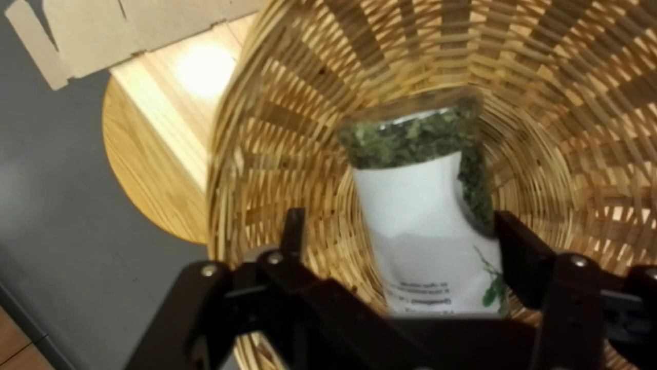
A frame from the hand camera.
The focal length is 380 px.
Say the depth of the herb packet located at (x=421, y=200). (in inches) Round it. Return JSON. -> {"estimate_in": 5}
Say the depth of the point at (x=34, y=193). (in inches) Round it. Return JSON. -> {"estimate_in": 61}
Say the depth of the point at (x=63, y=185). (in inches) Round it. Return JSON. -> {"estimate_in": 59}
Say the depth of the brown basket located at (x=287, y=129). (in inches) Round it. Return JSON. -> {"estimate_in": 6}
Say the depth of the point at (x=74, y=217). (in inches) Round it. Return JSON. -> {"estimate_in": 60}
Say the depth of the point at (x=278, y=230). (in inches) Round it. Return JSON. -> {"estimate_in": 6}
